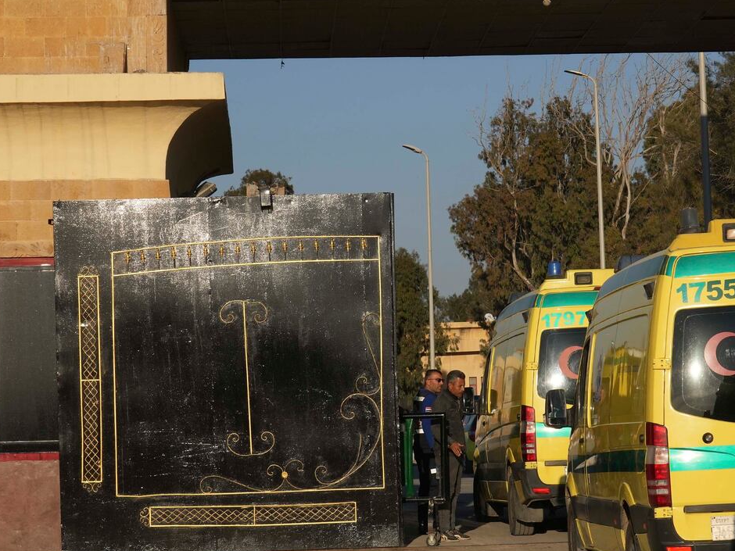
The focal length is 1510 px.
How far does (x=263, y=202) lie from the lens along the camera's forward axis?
14930 mm

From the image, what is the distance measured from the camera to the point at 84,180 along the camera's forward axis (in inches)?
623

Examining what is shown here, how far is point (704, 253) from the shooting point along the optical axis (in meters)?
9.62

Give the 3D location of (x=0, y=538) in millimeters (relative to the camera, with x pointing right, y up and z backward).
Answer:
(-3600, -2590, -15093)

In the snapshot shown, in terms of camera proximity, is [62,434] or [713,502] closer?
[713,502]

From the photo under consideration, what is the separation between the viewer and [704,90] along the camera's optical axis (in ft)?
100

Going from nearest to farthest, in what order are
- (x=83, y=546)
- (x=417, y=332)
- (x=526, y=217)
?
(x=83, y=546) → (x=526, y=217) → (x=417, y=332)

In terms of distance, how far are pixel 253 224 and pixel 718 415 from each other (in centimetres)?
666

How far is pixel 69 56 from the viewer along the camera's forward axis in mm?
16128

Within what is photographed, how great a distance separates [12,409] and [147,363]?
1.56 m

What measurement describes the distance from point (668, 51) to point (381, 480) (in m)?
9.27

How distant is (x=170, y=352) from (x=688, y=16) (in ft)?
26.6

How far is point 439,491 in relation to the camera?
1583cm

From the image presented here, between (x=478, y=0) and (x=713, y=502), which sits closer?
(x=713, y=502)

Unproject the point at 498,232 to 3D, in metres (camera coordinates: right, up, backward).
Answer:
(4.34, 1.42, -49.72)

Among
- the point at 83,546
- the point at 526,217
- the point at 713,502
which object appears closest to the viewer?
the point at 713,502

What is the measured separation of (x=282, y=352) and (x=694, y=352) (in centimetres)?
619

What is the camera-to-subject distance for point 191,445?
15.0m

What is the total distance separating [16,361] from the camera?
1562 cm

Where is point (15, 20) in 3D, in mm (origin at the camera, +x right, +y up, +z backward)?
(-3703, 2687, -16123)

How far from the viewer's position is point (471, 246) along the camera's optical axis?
50591mm

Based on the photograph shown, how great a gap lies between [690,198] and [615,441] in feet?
154

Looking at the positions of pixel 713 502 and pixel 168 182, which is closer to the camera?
pixel 713 502
